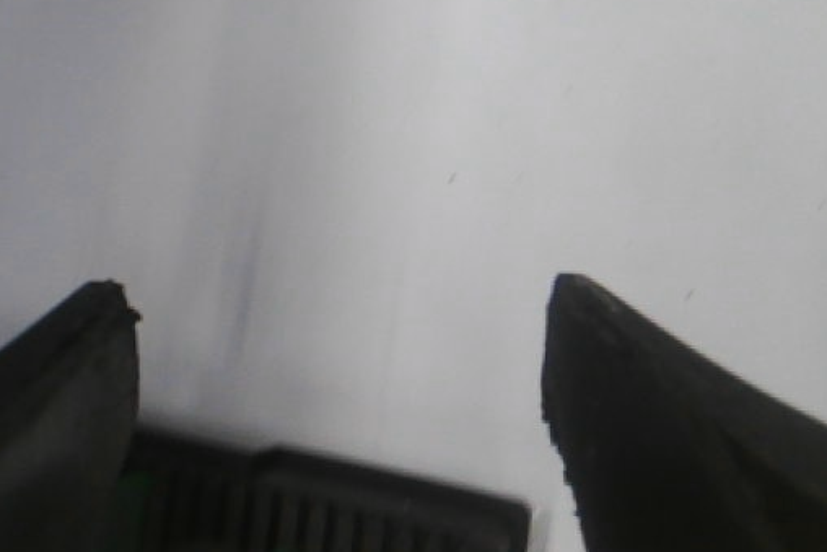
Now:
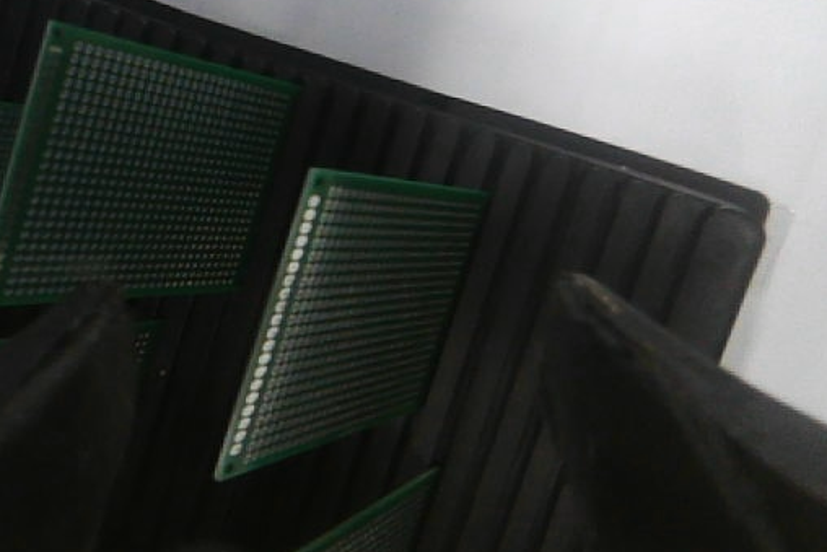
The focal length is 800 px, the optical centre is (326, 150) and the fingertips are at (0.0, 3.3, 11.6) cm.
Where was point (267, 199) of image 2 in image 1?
out of view
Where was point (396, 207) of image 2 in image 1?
out of view
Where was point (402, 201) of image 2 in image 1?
out of view
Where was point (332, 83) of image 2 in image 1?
[176, 467]
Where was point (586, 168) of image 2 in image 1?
[366, 516]
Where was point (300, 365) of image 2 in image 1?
out of view
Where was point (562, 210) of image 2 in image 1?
out of view
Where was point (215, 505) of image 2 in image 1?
out of view
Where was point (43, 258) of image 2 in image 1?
out of view
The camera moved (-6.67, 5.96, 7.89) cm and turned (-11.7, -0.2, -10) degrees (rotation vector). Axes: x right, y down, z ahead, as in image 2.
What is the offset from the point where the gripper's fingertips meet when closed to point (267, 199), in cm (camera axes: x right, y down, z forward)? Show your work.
Same point in image 1: out of view, so can't triangulate
Depth ≈ 22.0 cm
Right of the camera = (x − centre x) × depth ÷ focal length = (267 − 326) × 22.0 ÷ 800 = -1.6 cm
Down from the camera = (y − centre y) × depth ÷ focal length = (199 − 150) × 22.0 ÷ 800 = 1.3 cm
From the fingertips = (right, down, depth) − fingertips = (-1.6, 1.3, 22.0) − (0.0, 3.3, 11.6) = (-1.6, -2.0, 10.4) cm
Between the fingers? no
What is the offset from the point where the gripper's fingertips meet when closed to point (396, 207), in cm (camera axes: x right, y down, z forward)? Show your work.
Same point in image 1: out of view, so can't triangulate
Depth ≈ 17.0 cm
Right of the camera = (x − centre x) × depth ÷ focal length = (396 − 326) × 17.0 ÷ 800 = 1.5 cm
Down from the camera = (y − centre y) × depth ÷ focal length = (207 − 150) × 17.0 ÷ 800 = 1.2 cm
From the fingertips = (right, down, depth) − fingertips = (1.5, 1.2, 17.0) − (0.0, 3.3, 11.6) = (1.5, -2.1, 5.4) cm
Between the fingers? no
